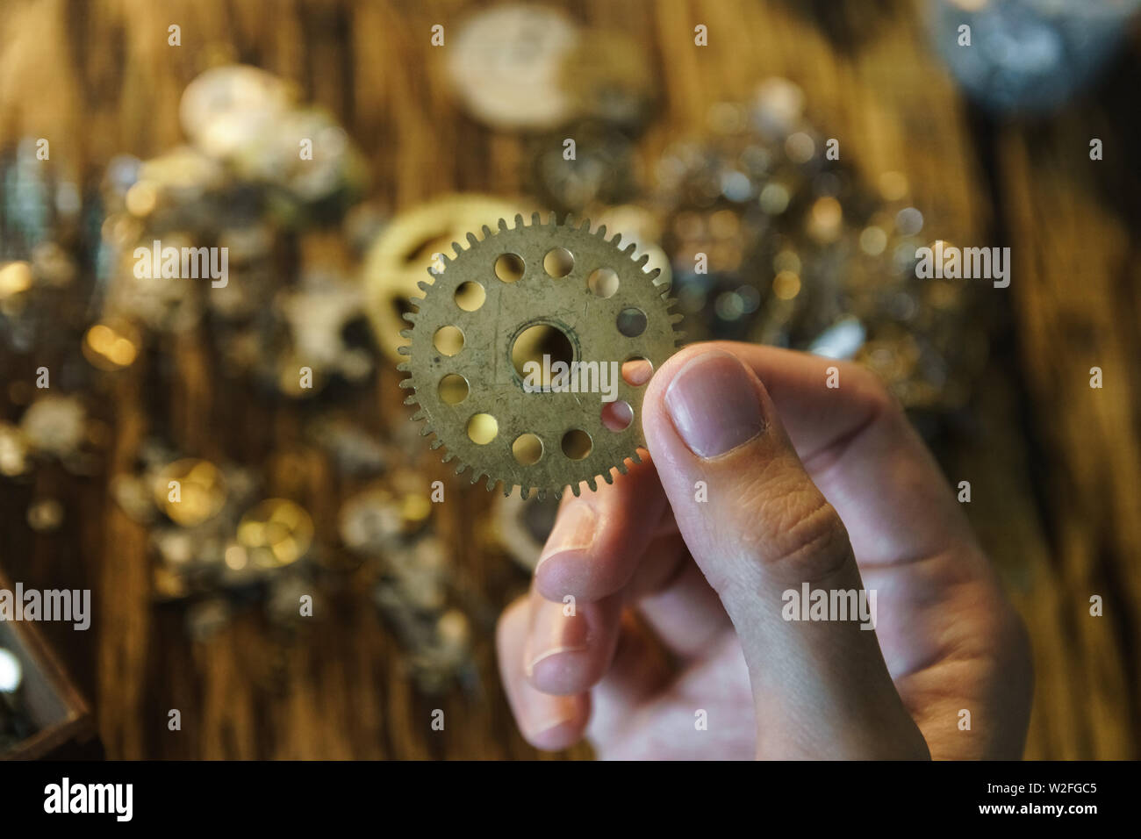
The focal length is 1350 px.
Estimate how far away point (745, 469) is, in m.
0.188
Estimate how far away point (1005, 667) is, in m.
0.223
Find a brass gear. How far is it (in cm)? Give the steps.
Pixel: (498, 349)
Edges: (472, 482), (600, 226)
Apparent span = sqrt((600 - 472)^2 + (482 - 226)^2) = 286 px
Real span: about 4.2 cm
Depth = focal length * real span / apparent span = 1350 * 4.2 / 286 = 19.8 cm
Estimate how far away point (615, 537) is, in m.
0.215
